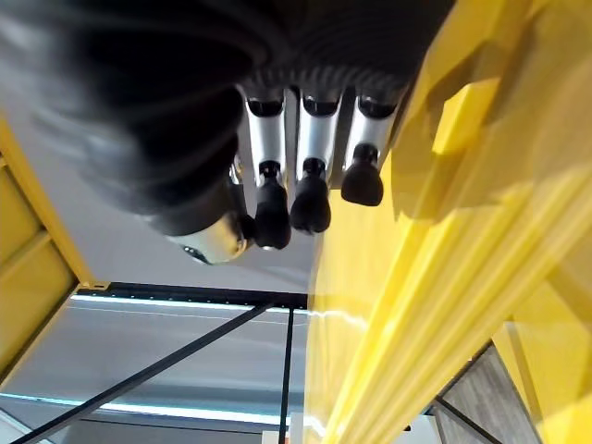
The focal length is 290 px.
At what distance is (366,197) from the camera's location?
97 mm

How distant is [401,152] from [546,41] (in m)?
0.04

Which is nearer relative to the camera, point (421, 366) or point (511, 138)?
point (511, 138)

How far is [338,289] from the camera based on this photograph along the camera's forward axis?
24.5cm

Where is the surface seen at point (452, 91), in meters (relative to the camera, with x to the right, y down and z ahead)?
(0.050, -0.042, 0.085)

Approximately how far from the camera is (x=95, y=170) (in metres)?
0.06

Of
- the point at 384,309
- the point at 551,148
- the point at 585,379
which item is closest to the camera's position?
the point at 551,148

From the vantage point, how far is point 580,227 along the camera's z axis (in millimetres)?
81

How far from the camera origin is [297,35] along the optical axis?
0.216ft

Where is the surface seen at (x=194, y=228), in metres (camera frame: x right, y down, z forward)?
(-0.023, -0.002, 0.077)

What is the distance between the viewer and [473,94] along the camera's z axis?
0.272 ft

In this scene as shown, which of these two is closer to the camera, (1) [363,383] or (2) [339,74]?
(2) [339,74]

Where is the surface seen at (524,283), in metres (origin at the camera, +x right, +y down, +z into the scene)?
(0.084, 0.016, 0.102)

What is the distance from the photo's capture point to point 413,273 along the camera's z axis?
0.368 feet

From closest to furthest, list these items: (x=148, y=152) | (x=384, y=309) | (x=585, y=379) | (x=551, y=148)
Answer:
(x=148, y=152)
(x=551, y=148)
(x=384, y=309)
(x=585, y=379)

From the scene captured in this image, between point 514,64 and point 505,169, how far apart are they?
1.11 inches

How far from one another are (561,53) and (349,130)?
6.0 cm

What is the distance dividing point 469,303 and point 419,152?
0.06 meters

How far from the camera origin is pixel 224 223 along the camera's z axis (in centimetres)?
8.3

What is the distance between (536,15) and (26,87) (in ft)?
0.38

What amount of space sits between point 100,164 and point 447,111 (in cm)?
9.4

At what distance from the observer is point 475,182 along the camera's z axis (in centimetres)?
8.9
